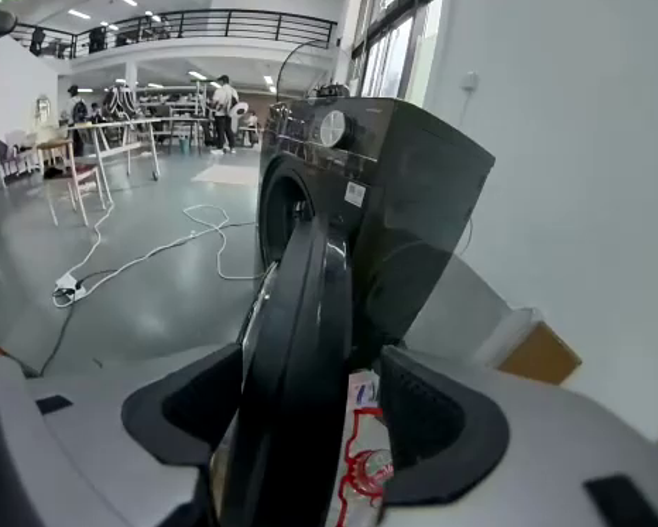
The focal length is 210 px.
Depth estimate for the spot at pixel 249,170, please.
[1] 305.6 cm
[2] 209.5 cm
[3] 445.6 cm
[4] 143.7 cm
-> [1] 305.6 cm
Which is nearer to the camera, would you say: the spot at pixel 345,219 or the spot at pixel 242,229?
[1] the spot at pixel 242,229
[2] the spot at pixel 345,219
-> [2] the spot at pixel 345,219
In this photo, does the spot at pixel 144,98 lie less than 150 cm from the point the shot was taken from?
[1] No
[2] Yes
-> [1] No
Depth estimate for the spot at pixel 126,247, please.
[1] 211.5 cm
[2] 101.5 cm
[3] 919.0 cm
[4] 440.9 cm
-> [2] 101.5 cm
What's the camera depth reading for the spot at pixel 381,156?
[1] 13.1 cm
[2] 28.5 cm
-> [2] 28.5 cm
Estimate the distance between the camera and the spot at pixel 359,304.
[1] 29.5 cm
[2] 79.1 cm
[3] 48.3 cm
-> [3] 48.3 cm
